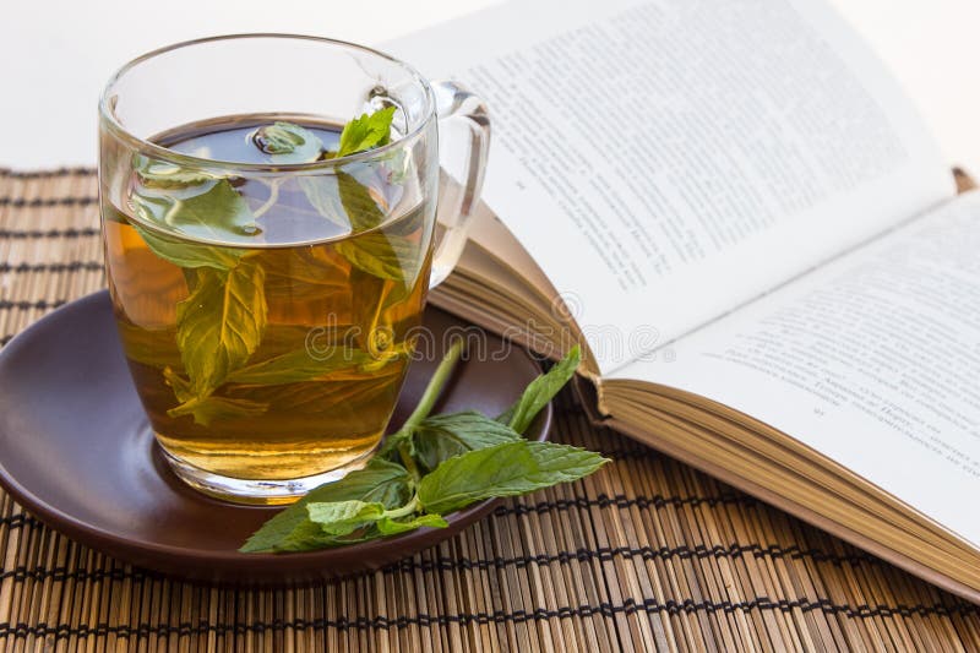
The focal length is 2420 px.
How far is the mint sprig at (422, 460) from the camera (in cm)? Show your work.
Opposite edges: (244, 552), (557, 443)
True size: about 7.2 cm
Size in the image = sqrt((557 - 244)^2 + (552 - 443)^2) = 331 px
Distance from the camera = focal length * true size / size in the image = 2420 * 7.2 / 331 = 52.6 cm
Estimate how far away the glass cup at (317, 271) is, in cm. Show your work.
Opposite edges: (287, 35), (287, 504)
True size: about 10.3 cm
Size in the image = 504 - 35 = 469 px
Distance from the camera = focal length * true size / size in the image = 2420 * 10.3 / 469 = 53.1 cm
